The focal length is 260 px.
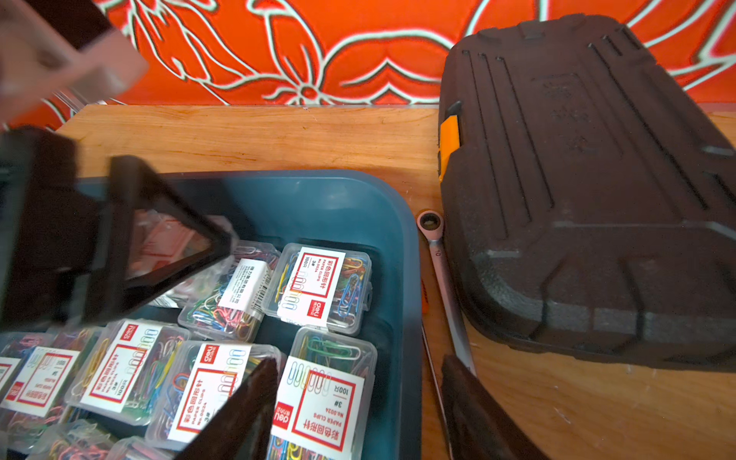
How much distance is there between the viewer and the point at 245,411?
0.234ft

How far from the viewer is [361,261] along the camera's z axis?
183mm

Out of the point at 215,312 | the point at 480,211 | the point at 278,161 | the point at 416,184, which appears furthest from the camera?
the point at 278,161

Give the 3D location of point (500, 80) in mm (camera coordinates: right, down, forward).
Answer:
(103, -99, 190)

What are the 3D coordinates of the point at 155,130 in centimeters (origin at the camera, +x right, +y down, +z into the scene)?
(-31.6, -13.6, 39.7)

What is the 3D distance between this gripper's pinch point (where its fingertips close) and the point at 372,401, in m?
0.072

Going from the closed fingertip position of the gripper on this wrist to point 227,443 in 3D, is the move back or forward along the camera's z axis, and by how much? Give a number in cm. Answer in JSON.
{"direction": "back", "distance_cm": 3.2}

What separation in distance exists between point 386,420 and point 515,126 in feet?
0.601

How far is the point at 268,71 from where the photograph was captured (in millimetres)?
359

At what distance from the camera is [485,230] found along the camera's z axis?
0.132m

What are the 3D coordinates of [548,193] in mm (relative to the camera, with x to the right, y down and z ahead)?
(98, -15, 134)

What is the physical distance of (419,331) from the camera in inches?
4.19

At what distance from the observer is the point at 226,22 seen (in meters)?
0.323

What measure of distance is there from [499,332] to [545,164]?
3.53 inches

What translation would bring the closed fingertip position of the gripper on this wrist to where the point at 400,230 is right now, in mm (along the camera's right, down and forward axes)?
(20, -48, 41)

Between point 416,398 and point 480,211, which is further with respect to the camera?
point 480,211

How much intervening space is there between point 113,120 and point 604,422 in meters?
0.685

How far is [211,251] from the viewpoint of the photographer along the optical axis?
179 millimetres

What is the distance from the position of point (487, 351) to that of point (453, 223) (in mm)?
79

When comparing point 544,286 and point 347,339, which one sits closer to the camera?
point 544,286

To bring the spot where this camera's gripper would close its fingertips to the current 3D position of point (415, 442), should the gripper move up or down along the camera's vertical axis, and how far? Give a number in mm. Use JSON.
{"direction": "down", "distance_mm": 19}

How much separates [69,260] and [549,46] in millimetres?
323

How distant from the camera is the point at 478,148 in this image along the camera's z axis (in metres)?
0.160

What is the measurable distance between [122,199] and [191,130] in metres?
0.297

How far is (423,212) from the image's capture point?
21.4 centimetres

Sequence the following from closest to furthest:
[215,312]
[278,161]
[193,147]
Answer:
[215,312]
[278,161]
[193,147]

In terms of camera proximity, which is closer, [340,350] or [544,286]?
[544,286]
